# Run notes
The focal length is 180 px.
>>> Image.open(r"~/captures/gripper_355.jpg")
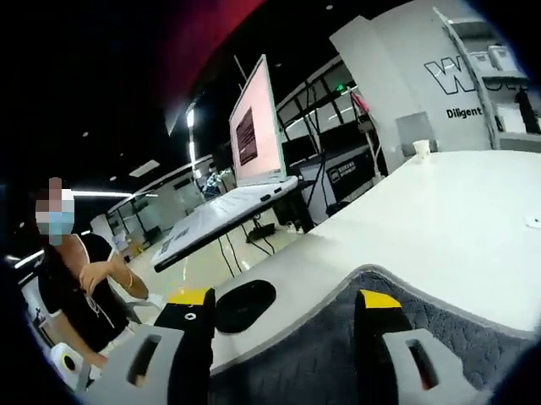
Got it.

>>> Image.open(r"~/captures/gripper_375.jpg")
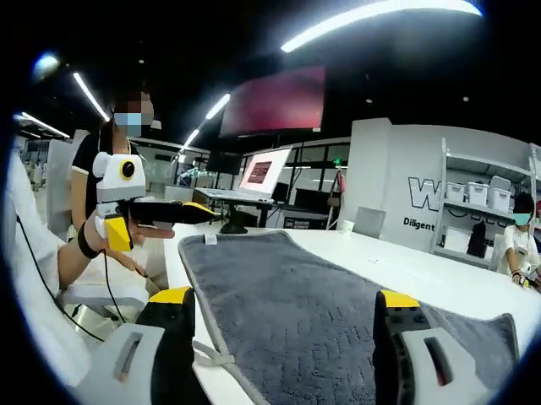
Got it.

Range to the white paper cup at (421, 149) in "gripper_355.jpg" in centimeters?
48
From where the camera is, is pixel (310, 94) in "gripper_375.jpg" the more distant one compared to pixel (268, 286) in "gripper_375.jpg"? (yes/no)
yes
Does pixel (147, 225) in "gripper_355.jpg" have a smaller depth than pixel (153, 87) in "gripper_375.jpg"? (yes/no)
no
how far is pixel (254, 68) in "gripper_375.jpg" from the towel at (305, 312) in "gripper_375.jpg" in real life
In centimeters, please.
292
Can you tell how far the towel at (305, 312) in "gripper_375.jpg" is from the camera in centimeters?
21
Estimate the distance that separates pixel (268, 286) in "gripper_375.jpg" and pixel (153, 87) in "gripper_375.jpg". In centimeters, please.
411
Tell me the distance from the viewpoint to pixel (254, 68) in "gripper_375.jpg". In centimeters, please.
201
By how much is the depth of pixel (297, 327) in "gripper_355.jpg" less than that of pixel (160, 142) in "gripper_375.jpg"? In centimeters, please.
434
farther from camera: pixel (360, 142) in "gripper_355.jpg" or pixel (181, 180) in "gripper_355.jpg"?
pixel (181, 180) in "gripper_355.jpg"
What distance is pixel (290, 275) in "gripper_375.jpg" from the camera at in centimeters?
32
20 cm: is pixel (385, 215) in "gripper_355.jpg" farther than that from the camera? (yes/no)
yes
